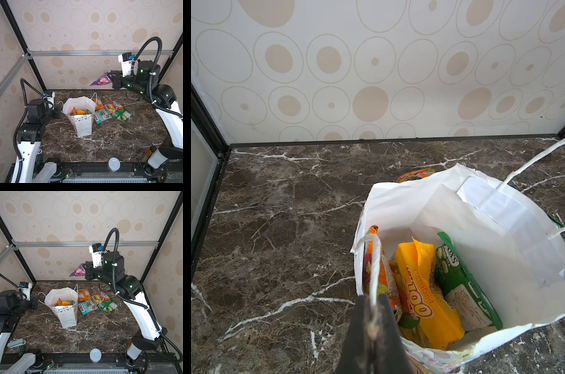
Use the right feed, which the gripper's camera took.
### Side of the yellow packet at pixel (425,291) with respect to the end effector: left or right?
right

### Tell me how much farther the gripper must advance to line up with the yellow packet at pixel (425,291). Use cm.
roughly 13.1 cm

